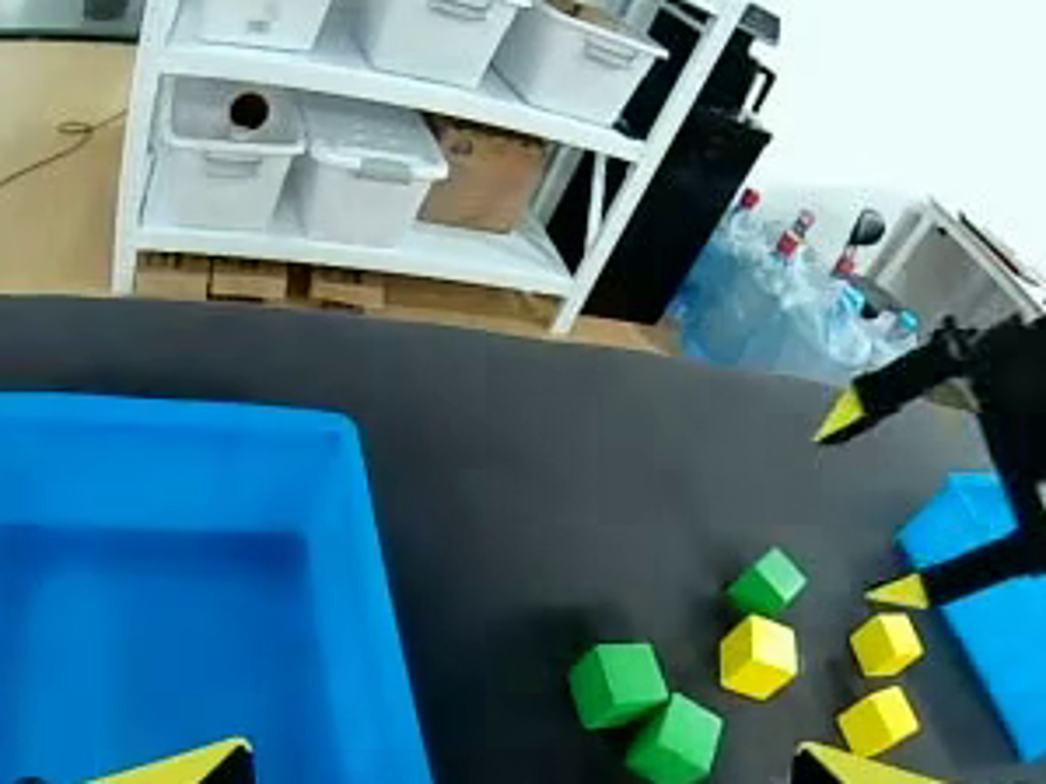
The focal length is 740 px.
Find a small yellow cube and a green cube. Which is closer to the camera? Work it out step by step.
Small yellow cube: at (879, 722), depth ≈ 35.9 cm
Green cube: at (613, 680), depth ≈ 31.2 cm
Compare the depths: 31.2 < 35.9
Closer: green cube
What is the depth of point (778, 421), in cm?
58.1
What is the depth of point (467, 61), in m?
1.29
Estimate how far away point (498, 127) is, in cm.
155.6
